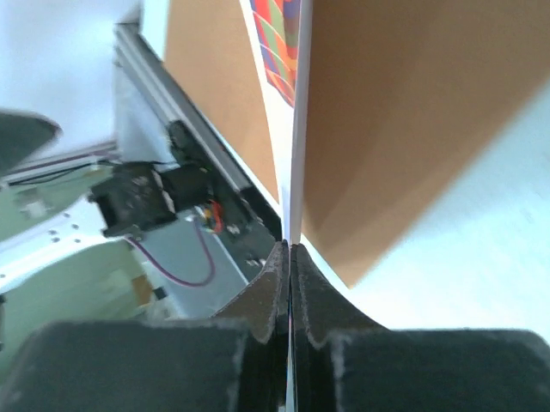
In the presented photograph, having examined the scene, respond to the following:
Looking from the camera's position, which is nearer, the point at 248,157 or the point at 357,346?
the point at 357,346

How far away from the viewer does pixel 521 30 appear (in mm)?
203

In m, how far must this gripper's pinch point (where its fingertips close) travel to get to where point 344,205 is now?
0.22

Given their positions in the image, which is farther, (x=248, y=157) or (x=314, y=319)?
(x=248, y=157)

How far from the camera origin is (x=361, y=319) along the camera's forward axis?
2.99 inches

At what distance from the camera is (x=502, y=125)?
22.7 centimetres

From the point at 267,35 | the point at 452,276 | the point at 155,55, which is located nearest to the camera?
the point at 452,276

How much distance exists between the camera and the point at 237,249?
0.55 metres

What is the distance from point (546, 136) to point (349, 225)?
185 millimetres

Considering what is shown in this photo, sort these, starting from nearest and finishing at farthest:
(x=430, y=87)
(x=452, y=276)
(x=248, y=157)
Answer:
(x=430, y=87)
(x=452, y=276)
(x=248, y=157)

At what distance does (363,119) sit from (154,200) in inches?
10.97

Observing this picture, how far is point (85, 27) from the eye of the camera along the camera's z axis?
0.59 meters

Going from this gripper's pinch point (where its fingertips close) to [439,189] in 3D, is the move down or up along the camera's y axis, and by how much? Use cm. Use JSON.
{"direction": "up", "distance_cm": 3.0}

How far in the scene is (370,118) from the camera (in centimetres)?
30.1

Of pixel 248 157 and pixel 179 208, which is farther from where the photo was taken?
pixel 179 208

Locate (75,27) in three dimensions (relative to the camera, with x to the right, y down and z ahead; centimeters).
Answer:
(-30.7, -27.6, 58.3)

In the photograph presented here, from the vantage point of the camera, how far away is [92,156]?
2.611 feet

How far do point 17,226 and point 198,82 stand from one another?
0.57 metres

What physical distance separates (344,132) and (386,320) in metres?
0.19

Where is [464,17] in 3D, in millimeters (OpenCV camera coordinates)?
(118, -118, 223)

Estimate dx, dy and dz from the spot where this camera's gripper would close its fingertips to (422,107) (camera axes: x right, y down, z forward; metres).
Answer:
(0.101, -0.089, 0.115)

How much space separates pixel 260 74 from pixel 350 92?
0.374 feet

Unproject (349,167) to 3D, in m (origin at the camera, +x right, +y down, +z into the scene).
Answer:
(0.069, -0.035, 0.337)

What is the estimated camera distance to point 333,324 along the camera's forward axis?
0.07 metres

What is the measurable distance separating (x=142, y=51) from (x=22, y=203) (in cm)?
44.3

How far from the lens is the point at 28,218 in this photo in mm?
799

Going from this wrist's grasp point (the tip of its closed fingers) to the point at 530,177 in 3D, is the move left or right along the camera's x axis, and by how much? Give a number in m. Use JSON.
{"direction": "right", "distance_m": 0.157}
